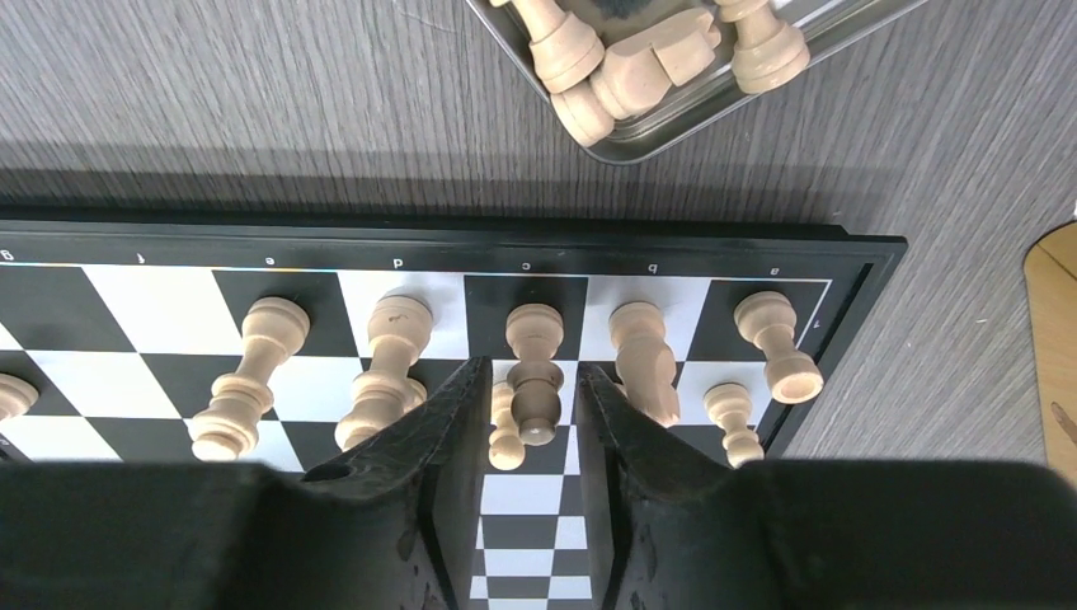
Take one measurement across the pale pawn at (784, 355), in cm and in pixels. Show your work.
Physical size ~ 3.3 cm
Endpoints: (753, 295), (807, 399)
Size in pixels = sqrt((807 - 753)**2 + (399 - 295)**2) = 117 px
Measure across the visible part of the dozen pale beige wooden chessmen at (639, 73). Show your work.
Physical size ~ 1.6 cm
Endpoints: (619, 40), (658, 103)
Size in pixels = sqrt((658 - 619)**2 + (103 - 40)**2) = 74 px
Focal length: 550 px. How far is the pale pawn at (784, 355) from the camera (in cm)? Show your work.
Distance = focal length * physical size / size in pixels = 550 * 3.3 / 117 = 15.5 cm
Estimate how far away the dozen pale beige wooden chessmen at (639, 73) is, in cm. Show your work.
Distance = focal length * physical size / size in pixels = 550 * 1.6 / 74 = 11.9 cm
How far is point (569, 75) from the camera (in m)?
0.123
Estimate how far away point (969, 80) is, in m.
0.140
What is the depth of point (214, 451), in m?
0.130
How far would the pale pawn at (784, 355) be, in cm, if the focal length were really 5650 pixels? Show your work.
Distance = focal length * physical size / size in pixels = 5650 * 3.3 / 117 = 159.4 cm
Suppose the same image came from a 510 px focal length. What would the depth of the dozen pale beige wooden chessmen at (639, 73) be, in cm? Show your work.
Distance = focal length * physical size / size in pixels = 510 * 1.6 / 74 = 11.0 cm
